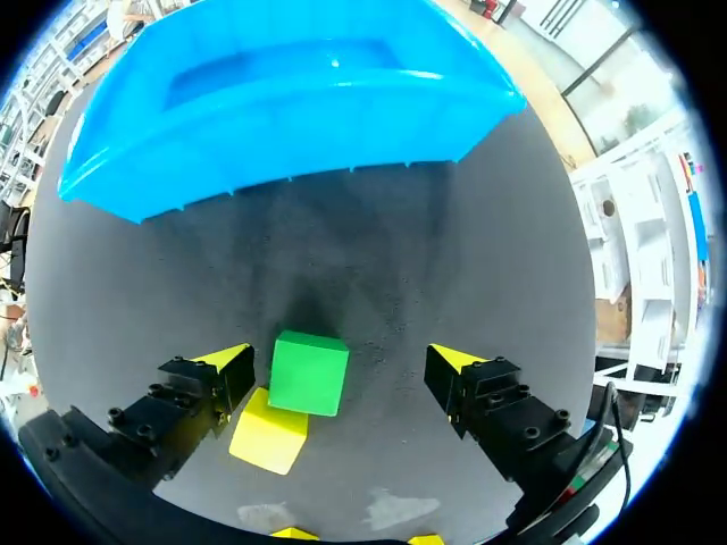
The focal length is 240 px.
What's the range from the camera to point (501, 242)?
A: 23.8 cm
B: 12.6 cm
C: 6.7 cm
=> B
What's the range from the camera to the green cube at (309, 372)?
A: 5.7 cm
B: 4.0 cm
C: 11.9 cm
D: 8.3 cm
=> D
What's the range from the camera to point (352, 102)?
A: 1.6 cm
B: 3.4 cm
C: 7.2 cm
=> C
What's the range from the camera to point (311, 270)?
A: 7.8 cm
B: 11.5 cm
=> B
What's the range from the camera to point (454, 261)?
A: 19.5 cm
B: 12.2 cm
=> B
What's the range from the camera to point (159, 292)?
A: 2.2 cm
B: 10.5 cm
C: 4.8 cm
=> B
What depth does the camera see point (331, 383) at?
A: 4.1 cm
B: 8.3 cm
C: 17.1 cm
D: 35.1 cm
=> B
